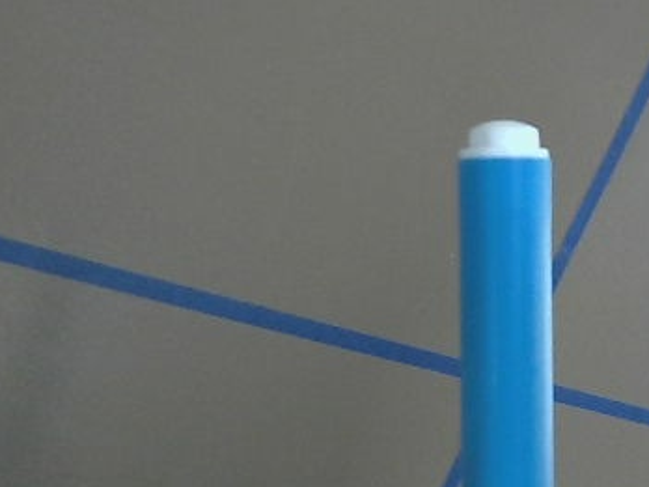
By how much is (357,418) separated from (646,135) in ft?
0.70

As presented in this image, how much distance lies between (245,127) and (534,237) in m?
0.26

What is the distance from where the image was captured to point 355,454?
0.46 metres

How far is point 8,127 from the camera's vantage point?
34.8 centimetres

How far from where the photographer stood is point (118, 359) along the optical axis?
1.312 feet

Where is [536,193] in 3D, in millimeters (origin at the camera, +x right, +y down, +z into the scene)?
(32, -8, 129)

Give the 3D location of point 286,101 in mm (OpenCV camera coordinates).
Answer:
(-17, -62, 378)

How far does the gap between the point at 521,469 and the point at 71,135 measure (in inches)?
10.75

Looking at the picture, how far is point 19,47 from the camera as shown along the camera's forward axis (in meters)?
0.34

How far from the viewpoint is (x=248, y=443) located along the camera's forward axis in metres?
0.44

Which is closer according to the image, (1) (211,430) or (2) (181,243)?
(2) (181,243)

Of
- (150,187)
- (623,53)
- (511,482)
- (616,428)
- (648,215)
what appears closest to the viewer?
(511,482)

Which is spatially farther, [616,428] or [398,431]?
[616,428]

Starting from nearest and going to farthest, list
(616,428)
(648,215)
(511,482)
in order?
(511,482) < (648,215) < (616,428)

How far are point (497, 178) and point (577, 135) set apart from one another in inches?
12.74

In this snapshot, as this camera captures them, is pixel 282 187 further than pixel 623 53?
No

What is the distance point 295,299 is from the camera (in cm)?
41.6

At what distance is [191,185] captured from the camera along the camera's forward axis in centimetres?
37.9

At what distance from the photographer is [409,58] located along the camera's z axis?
0.39m

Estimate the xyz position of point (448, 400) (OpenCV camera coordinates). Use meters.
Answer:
(0.067, 0.084, 0.469)

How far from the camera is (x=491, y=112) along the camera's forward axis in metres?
0.41

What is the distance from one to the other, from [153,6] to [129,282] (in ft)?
0.39

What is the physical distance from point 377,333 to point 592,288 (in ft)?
0.42
